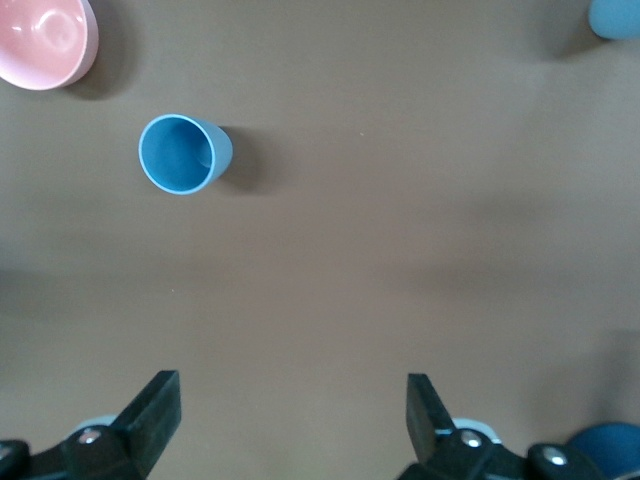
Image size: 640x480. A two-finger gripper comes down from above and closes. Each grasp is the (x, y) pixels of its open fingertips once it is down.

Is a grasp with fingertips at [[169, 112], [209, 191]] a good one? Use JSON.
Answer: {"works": true}

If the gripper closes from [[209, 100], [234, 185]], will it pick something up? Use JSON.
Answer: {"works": false, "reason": "slips"}

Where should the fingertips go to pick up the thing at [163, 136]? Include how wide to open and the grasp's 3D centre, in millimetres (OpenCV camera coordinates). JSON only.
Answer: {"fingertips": [[176, 110], [198, 194]], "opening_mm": 90, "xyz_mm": [-144, -94, 413]}

